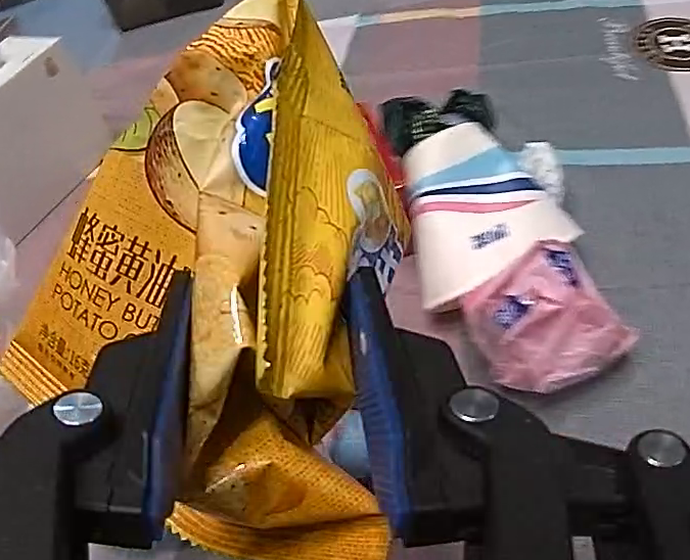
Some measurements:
From this vantage point, how far off is the spot at pixel (337, 247)? In inches, please.
4.6 inches

From the viewpoint of this shot, is the spot at pixel (98, 404) under 2 inches away? Write 1 for yes and 0 for no.
0

how about the spot at pixel (612, 104), is it farther than 37 inches from the camera
Write 1 for yes and 0 for no.
0

What's the z-distance of the spot at pixel (376, 541) from the camera? In inches, please.
4.3 inches

If you measured straight from the spot at pixel (32, 145) to the spot at pixel (497, 59) with a ruler, what would you get? In inches, please.
15.4 inches

